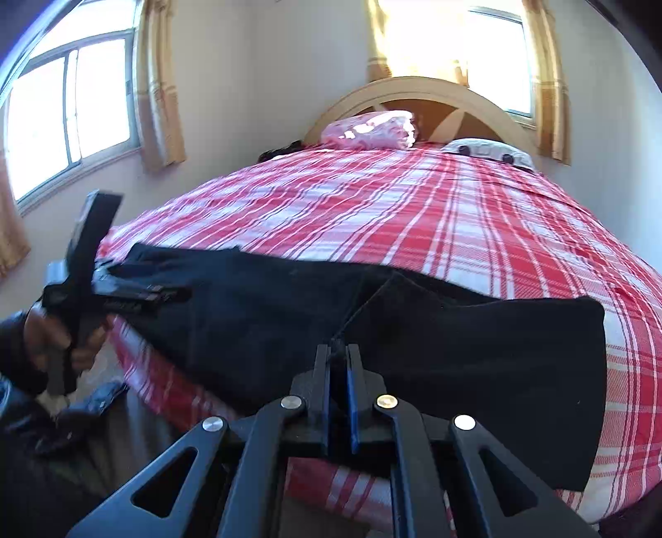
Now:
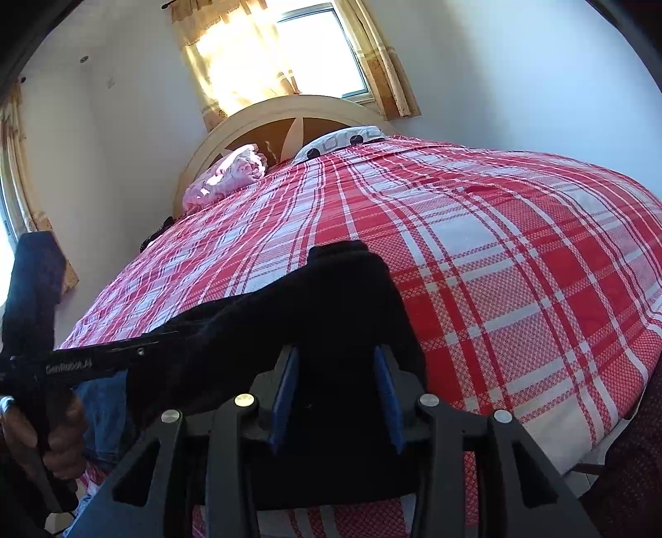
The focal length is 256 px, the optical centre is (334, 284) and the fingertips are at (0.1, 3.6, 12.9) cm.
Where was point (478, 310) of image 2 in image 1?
[606, 392]
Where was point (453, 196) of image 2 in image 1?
[608, 289]
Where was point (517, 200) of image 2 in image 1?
[642, 321]
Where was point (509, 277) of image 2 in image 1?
[621, 379]
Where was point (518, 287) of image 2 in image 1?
[623, 388]
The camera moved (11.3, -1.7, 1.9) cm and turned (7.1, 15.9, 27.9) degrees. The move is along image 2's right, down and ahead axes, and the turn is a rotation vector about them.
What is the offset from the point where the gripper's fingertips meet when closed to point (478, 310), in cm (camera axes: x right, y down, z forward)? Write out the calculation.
Match in image 1: (606, 392)
Lens distortion: too large to triangulate
Depth: about 13.1 cm
Right of the camera: about 8.4 cm
Down from the camera: about 1.5 cm
Offset = (right, down, depth) - fingertips = (8.4, 1.5, 13.1) - (0.1, 3.6, 12.9) = (8.3, -2.1, 0.2) cm
Is that point where the fingertips would close? no
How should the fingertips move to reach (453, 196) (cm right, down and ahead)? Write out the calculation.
Match in image 1: (608, 289)
Lens distortion: too large to triangulate
Depth: about 22.7 cm
Right of the camera: about 12.1 cm
Down from the camera: about -8.9 cm
Offset = (right, down, depth) - fingertips = (12.1, -8.9, 22.7) - (0.1, 3.6, 12.9) = (12.0, -12.5, 9.8) cm
Is that point where the fingertips would close? no
